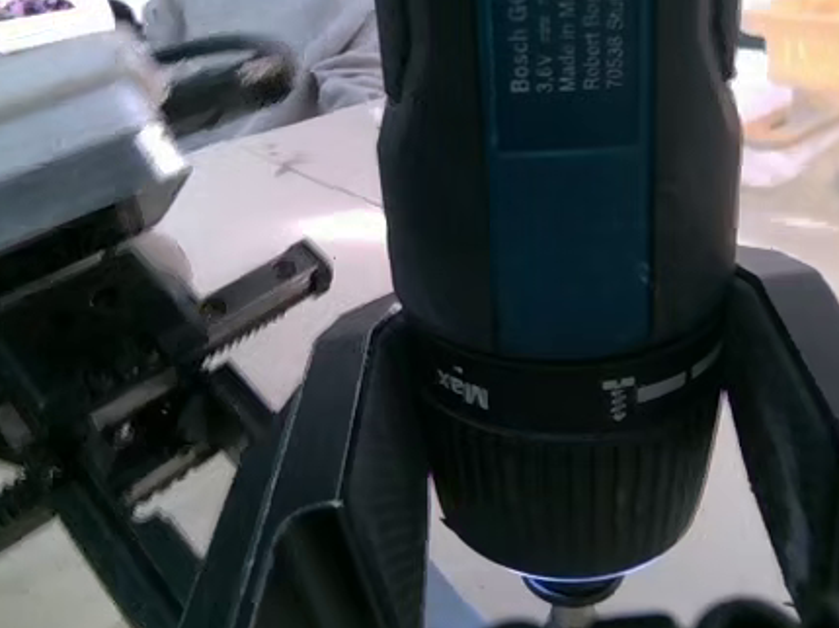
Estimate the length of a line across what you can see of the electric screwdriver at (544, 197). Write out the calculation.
Physical size ≈ 3.4 cm
Endpoints: (385, 197), (736, 197)
Size in the image = 736 - 385 = 351 px
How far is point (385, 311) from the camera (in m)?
0.09
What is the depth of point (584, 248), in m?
0.07
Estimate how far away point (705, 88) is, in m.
0.07
